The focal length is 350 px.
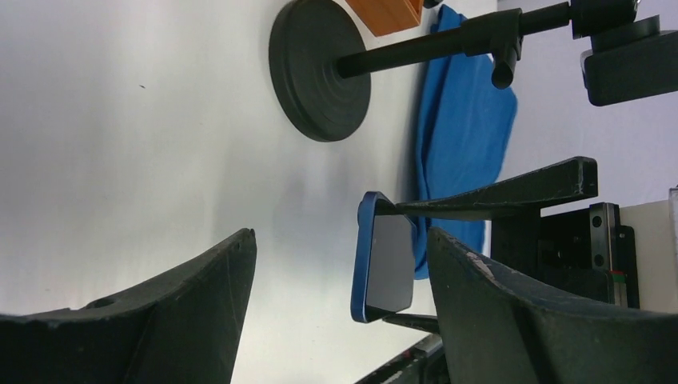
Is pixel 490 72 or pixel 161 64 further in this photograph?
pixel 490 72

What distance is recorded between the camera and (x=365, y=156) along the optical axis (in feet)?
1.12

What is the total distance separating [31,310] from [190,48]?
14.6 cm

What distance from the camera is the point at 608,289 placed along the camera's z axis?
163 millimetres

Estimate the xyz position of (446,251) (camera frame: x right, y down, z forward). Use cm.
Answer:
(3.4, 2.0, 11.6)

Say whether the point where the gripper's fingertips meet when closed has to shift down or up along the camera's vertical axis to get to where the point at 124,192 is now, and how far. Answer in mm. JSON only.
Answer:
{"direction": "up", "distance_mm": 19}

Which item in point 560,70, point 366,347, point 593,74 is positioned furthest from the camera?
point 560,70

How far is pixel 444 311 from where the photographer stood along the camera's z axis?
118 mm

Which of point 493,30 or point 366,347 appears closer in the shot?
point 493,30

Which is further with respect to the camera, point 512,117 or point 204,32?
point 512,117

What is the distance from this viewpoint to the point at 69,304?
0.495 ft

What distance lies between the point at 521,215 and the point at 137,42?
0.801ft

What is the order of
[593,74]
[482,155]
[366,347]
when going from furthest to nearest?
[482,155]
[366,347]
[593,74]

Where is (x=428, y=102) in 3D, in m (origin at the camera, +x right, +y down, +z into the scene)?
(0.102, -0.111, 0.420)

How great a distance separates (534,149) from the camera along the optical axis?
2.479 ft

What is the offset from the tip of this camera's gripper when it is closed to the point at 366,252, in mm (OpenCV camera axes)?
(13, 12, 28)

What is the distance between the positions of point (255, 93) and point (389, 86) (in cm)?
19.0

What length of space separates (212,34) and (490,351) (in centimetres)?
21.2

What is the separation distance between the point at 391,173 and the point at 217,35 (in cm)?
23.1

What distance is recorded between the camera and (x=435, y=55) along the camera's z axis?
227 mm

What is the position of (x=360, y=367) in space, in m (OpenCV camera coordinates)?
(0.016, 0.174, 0.344)

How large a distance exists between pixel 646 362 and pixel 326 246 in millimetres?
258

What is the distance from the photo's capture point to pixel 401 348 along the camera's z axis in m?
0.42

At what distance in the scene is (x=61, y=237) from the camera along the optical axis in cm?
14.8

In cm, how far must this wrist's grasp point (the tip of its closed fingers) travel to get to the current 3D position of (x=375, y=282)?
5.1

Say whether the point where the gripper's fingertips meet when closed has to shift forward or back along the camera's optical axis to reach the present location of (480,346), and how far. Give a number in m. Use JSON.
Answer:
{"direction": "back", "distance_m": 0.061}

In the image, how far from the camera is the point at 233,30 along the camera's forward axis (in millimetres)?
216
